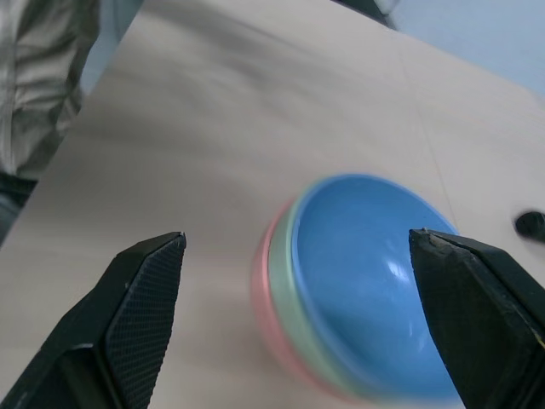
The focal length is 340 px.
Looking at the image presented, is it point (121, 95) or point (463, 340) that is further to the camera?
point (121, 95)

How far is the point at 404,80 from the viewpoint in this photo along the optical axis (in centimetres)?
53.9

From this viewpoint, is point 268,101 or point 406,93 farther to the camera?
point 406,93

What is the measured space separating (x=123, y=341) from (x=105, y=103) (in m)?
0.279

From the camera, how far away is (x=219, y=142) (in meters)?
0.312

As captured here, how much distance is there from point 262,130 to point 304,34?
0.243 metres

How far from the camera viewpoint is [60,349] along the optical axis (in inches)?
2.18

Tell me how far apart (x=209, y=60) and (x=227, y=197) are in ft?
0.604

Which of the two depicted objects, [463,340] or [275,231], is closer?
[463,340]

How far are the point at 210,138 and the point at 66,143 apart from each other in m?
0.117

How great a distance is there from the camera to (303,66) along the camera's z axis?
0.444m

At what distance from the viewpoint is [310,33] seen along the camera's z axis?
0.506 meters

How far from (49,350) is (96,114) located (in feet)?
0.882

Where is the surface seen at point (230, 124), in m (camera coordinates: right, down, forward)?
(-0.037, -0.078, 0.330)

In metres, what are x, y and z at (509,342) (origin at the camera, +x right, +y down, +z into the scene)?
(0.044, 0.025, 0.060)

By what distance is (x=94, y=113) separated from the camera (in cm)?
28.0

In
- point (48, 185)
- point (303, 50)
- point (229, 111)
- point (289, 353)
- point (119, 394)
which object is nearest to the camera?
point (119, 394)

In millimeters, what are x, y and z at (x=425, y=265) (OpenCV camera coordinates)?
(44, 17, 93)

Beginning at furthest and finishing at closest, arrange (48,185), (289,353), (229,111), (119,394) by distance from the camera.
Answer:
1. (229,111)
2. (48,185)
3. (289,353)
4. (119,394)

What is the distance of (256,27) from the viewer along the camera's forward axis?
455 mm

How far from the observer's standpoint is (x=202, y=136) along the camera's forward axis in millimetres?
309

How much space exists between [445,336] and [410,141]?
405mm

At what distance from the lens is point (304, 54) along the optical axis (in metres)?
0.462
